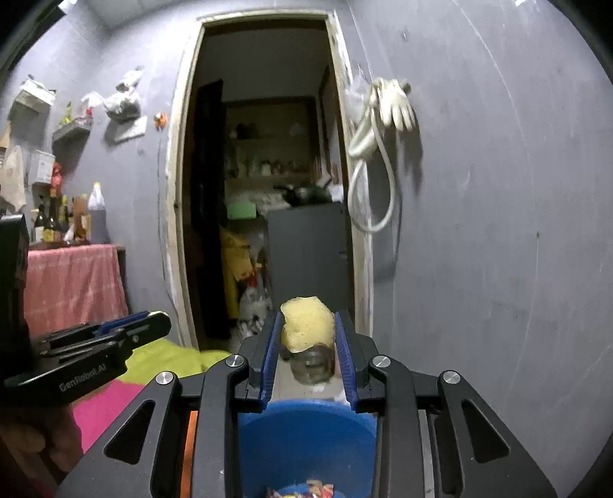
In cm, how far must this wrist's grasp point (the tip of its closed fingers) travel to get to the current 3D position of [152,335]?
11.5

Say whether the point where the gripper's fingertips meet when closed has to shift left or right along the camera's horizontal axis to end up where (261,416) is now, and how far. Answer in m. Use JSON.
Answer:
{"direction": "left", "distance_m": 0.079}

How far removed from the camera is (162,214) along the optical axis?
765mm

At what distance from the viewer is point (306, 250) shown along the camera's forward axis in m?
1.207

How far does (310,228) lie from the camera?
120.3 centimetres

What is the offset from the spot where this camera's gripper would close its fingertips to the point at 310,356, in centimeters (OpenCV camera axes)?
(2.9, 46.0, 95.0)

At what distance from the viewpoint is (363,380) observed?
0.072m

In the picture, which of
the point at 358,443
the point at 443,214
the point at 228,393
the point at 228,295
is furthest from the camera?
the point at 228,295

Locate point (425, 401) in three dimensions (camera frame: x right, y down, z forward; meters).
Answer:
(0.042, 0.051, 0.062)

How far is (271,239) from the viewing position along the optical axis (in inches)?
46.05

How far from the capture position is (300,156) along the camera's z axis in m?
2.048

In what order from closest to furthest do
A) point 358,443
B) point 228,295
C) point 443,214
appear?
1. point 358,443
2. point 443,214
3. point 228,295

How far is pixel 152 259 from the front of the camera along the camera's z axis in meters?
0.769

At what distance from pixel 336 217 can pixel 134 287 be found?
1025mm

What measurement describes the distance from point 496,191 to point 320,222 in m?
0.923

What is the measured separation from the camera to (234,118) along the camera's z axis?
6.422 feet

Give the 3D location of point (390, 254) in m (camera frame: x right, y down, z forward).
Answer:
(0.328, -0.002, 0.856)

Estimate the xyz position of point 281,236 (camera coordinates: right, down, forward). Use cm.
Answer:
(-11.3, -9.3, 117.7)

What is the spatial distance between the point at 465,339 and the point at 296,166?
1.954 meters

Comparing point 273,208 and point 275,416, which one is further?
point 273,208

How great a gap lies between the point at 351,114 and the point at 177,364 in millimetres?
918

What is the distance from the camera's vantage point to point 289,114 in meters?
2.005

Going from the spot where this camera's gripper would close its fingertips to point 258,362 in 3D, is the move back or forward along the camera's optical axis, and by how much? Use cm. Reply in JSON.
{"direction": "back", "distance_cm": 5.0}

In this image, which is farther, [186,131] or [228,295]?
[228,295]

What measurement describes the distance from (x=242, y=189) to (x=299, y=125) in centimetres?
82.8

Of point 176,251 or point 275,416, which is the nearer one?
point 275,416

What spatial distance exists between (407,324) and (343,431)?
52.1cm
